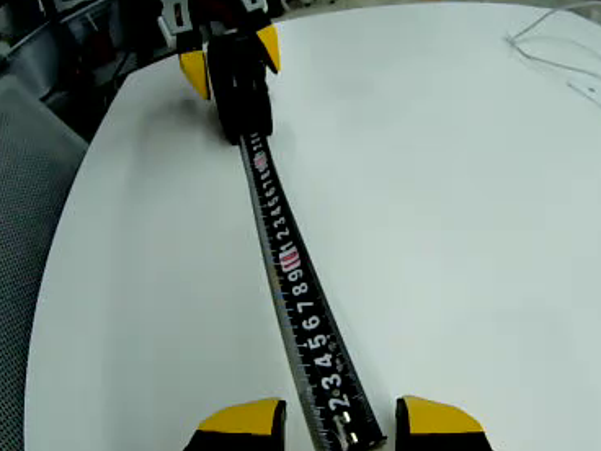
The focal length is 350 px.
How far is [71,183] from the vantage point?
13.19 inches

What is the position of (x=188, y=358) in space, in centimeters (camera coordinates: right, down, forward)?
(-5.8, 6.7, 16.1)

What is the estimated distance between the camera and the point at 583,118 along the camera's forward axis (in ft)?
0.830

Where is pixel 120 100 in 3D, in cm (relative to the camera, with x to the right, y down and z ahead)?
(-27.2, -18.2, 44.0)

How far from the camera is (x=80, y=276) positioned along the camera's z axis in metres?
0.212

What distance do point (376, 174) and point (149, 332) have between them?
0.579 ft

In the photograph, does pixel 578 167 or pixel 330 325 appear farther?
pixel 578 167

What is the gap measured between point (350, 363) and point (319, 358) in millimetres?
13

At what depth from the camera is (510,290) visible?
0.511ft

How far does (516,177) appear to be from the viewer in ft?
0.689

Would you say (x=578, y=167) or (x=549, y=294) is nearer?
(x=549, y=294)

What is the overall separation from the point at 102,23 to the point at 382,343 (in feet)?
4.606

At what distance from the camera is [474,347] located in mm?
140

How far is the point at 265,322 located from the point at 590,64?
0.576m

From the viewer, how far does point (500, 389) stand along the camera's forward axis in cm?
12.4

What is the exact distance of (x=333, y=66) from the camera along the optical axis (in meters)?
0.372

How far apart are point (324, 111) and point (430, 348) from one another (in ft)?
0.741

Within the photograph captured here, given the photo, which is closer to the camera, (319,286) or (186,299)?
(319,286)

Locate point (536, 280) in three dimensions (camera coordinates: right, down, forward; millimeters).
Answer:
(128, 30, 155)

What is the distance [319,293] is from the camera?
0.163 m

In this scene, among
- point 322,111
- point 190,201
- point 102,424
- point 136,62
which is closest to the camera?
point 102,424

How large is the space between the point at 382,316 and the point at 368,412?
54 mm

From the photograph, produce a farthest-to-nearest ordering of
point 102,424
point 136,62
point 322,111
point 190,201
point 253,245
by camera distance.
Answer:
point 136,62 > point 322,111 > point 190,201 > point 253,245 > point 102,424
